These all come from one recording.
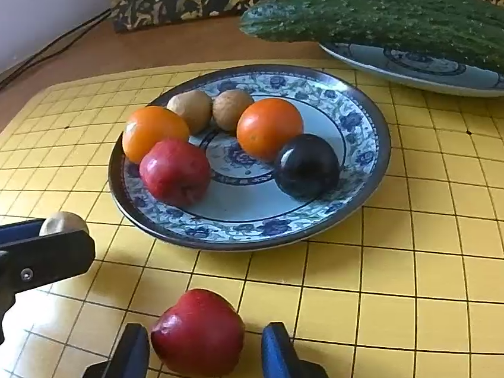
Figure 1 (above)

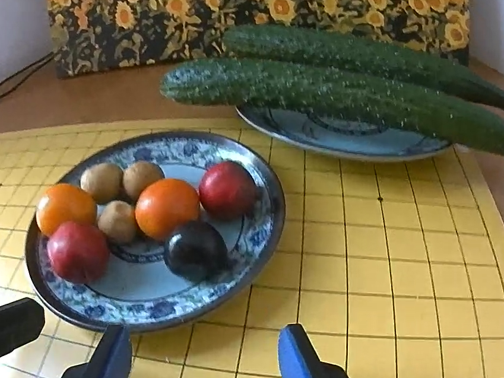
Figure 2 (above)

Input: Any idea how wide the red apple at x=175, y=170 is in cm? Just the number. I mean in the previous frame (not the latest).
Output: 3.3
